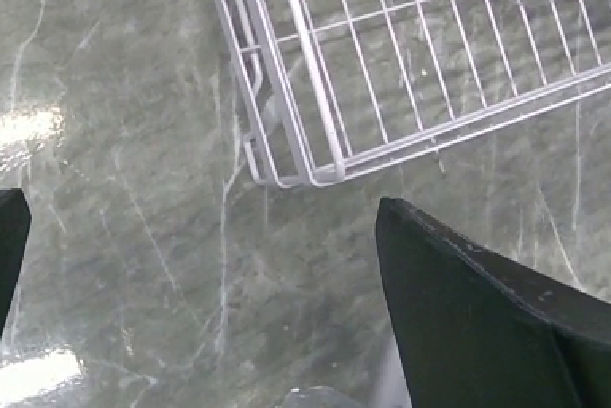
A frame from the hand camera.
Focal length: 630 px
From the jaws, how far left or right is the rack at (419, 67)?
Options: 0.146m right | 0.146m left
0.146m right
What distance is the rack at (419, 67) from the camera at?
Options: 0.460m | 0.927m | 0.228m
0.460m
